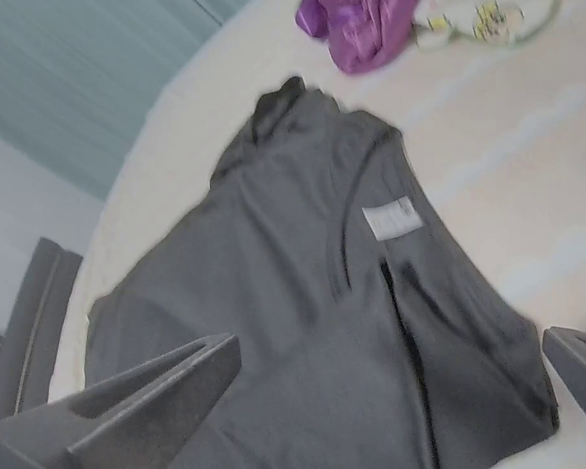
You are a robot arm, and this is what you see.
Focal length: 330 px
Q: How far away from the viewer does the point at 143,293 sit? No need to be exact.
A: Its depth is about 44 centimetres.
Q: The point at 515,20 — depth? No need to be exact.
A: About 18 centimetres from the camera.
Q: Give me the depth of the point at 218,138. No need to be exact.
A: About 52 centimetres from the camera.
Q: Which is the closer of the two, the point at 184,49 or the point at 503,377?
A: The nearer one is the point at 503,377.
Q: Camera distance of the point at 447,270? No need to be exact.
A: Maybe 16 centimetres.
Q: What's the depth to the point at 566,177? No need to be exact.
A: The point at 566,177 sits about 13 centimetres away.
